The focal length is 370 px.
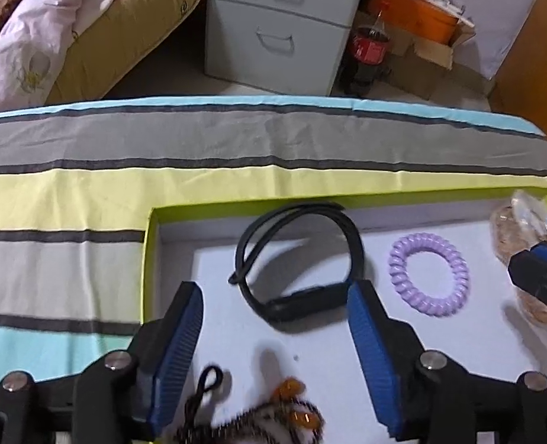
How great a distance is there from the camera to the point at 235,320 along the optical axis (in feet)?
0.566

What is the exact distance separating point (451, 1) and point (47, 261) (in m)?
1.362

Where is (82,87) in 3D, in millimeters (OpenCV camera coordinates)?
(-335, -230, 542)

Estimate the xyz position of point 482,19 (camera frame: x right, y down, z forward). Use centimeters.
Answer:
(77.0, -72.5, 101.5)

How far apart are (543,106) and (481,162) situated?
2.778ft

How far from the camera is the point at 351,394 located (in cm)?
16.0

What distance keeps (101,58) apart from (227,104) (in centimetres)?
47.1

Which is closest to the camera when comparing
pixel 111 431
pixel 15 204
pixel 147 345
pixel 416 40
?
pixel 111 431

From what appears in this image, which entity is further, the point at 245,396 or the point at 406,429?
the point at 245,396

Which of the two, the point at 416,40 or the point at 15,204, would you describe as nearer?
the point at 15,204

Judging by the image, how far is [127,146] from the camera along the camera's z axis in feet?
0.721

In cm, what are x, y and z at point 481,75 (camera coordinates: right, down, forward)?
(83.4, -57.1, 119.4)

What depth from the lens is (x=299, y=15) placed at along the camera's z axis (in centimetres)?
79.8

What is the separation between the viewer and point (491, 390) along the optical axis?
0.070m

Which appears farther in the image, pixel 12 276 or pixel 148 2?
pixel 148 2

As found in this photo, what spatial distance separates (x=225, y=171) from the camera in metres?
0.221

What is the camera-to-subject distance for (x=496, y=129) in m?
0.296

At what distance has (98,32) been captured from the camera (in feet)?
1.753

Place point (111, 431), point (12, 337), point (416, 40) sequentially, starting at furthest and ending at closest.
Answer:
point (416, 40) → point (12, 337) → point (111, 431)

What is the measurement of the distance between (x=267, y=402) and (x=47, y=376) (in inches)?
4.22

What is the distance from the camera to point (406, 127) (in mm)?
270

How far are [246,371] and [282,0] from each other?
86.7cm

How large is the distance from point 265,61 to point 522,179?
2.717ft
